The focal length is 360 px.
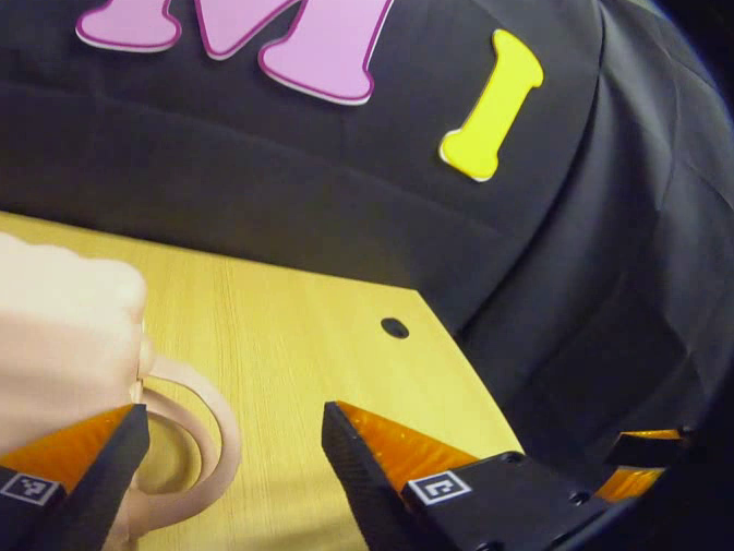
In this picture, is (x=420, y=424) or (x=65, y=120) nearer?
(x=65, y=120)

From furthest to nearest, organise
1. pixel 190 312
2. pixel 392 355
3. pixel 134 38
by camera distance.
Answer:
pixel 392 355 → pixel 190 312 → pixel 134 38

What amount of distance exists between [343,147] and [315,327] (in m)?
0.308

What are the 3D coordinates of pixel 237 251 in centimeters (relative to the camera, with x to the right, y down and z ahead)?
(-21.5, -4.5, 55.2)

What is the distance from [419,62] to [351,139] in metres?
0.170

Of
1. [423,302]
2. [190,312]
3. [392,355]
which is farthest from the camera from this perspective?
[423,302]

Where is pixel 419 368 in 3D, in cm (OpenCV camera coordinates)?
(9.9, 17.7, 58.5)

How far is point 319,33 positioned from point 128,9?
225 mm

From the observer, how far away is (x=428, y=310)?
2.461ft

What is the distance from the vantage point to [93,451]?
71 millimetres

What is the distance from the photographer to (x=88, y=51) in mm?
210

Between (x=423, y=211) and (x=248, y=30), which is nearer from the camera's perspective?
(x=248, y=30)

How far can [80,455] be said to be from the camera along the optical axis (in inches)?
2.59

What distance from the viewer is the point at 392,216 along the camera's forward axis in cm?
58.9

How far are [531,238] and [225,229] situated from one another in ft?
2.299

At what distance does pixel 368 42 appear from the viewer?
14.18 inches

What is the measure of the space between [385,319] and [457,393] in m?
0.208

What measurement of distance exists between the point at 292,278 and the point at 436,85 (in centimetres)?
44.0

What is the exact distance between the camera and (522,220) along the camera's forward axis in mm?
726

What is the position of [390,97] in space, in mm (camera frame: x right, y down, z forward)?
(54, -272, 433)

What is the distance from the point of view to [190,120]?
13.43 inches

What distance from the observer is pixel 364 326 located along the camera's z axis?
1.962 feet
